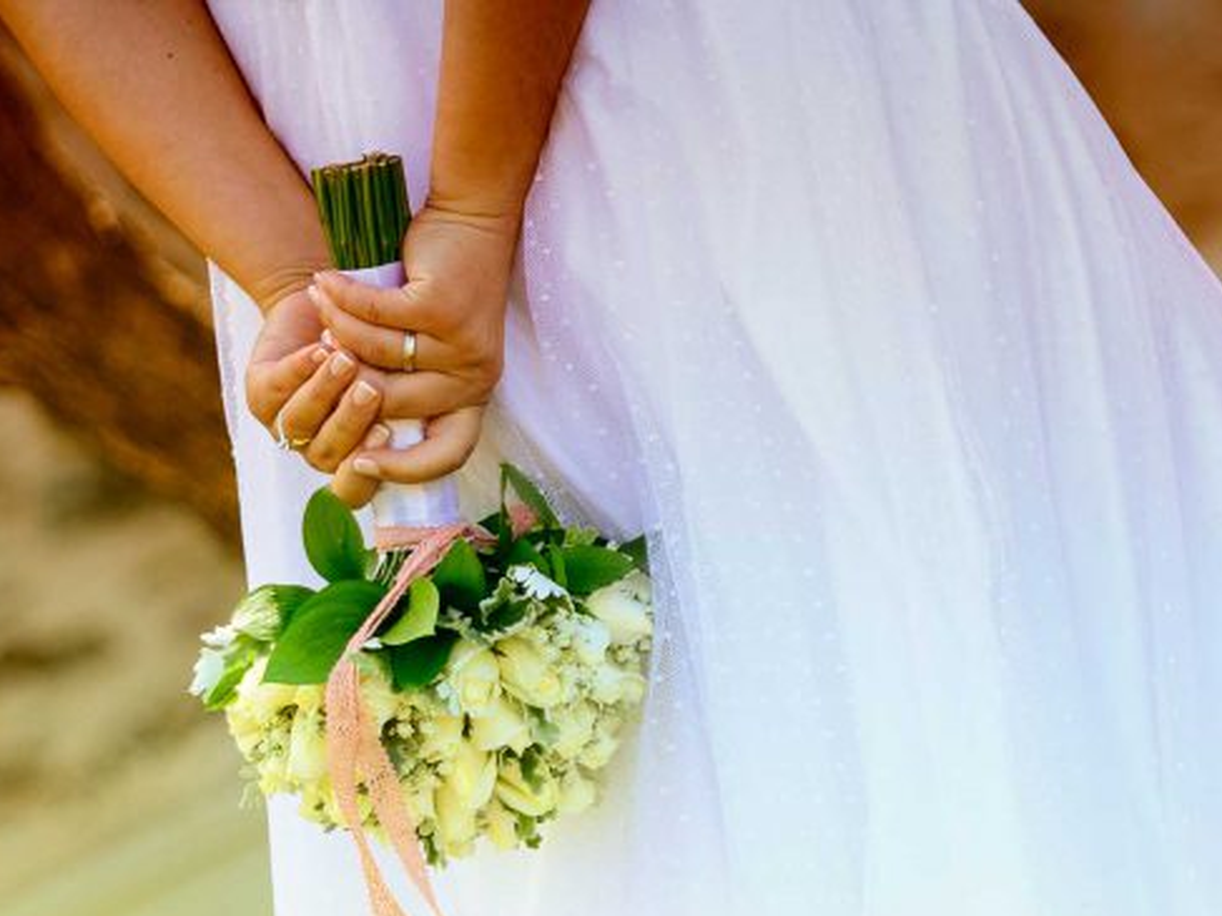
Measured along its longest side, the bouquet stem seen at (375, 259) is about 0.2 m.
Relative to the camera, the bridal bouquet seen at (432, 681) sits at a depth of 1.9 m.
